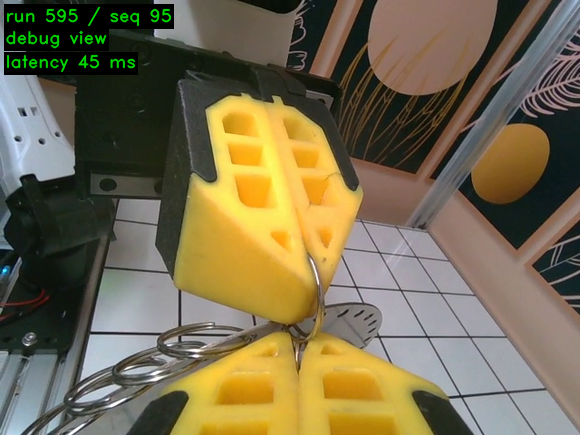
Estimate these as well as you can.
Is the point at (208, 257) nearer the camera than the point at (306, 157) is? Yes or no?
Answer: Yes.
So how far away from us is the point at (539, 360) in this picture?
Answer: 64.3cm.
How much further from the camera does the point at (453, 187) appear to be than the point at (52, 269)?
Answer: 50.6cm.
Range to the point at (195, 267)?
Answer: 8.9cm.
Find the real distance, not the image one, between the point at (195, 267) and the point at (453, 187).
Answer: 91.0cm.
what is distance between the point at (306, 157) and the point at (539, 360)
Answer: 75.0cm.
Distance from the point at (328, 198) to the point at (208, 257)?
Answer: 3.8cm.
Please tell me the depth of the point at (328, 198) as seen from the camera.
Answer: 10.2cm.
